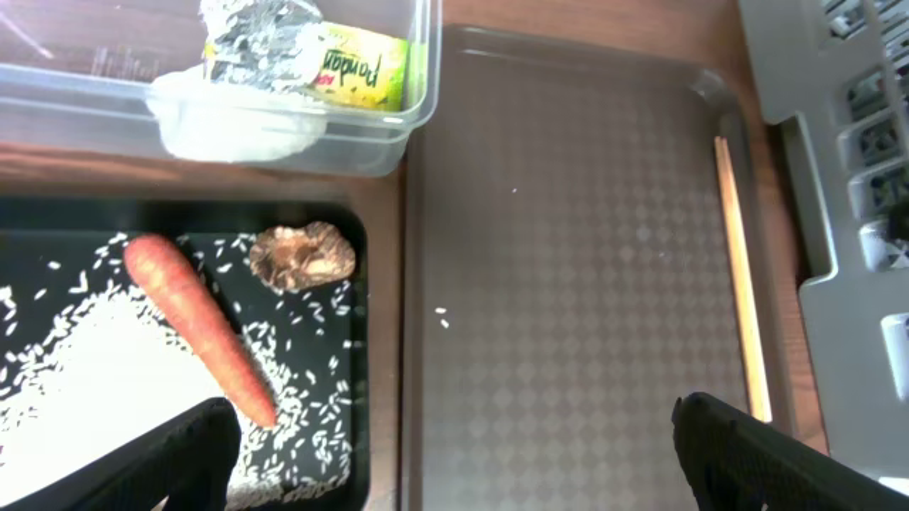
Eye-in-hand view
The side-to-side move that centers the gripper on the carrot is 15.0 cm to the left.
Ignoring sideways offset, the carrot is ahead of the fingertips along the tool axis by 14.9 cm.
Taken left-right from the claw, the black tray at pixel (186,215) is located 16.8 cm to the left.
